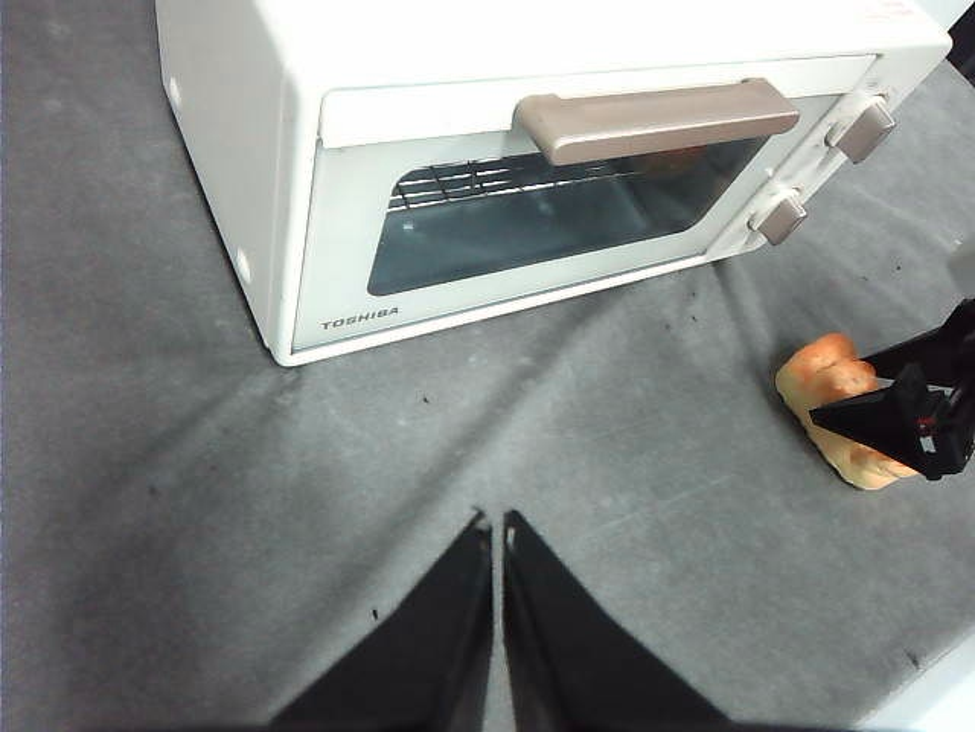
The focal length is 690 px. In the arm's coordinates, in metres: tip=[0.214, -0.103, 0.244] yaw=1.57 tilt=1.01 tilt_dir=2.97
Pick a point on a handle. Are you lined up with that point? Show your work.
Handle: at (655, 119)
Spot straight below the gripper: (366, 717)
Gap right in the picture ≈ 0.069 m
Gap up in the picture ≈ 0.179 m
Picture right, in the arm's axes = (cos(yaw), sin(yaw)) = (cos(1.57), sin(1.57)) = (0.001, 1.000)
Picture up, in the arm's axes = (-sin(yaw), cos(yaw)) = (-1.000, 0.001)
Move = gap right × picture right + gap up × picture up = 0.069 × (0.001, 1.000) + 0.179 × (-1.000, 0.001) = (-0.179, 0.069) m
Goal = tip + move = (0.214, -0.103) + (-0.179, 0.069) = (0.035, -0.034) m
Distance to move = √((-0.179)² + 0.069²) = 0.192 m
Lined up (within 0.02 m)? 0.192 ≥ 0.02, so no
